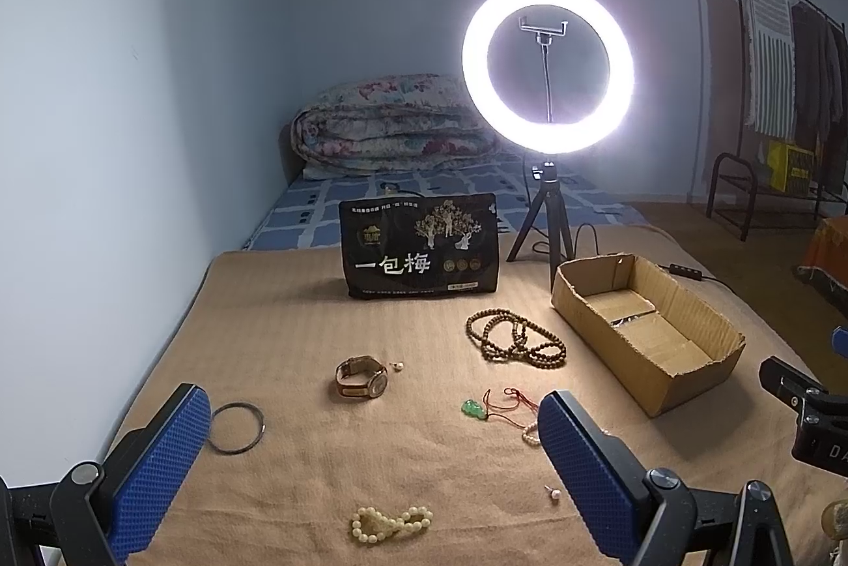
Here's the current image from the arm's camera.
real length of the black snack bag at (402,246) - 9.3 inches.
depth to the wristwatch at (352,366) - 18.7 inches.
the black snack bag at (402,246) measured width - 5.9 inches.
closer: the black snack bag at (402,246) or the tan blanket at (251,564) - The tan blanket.
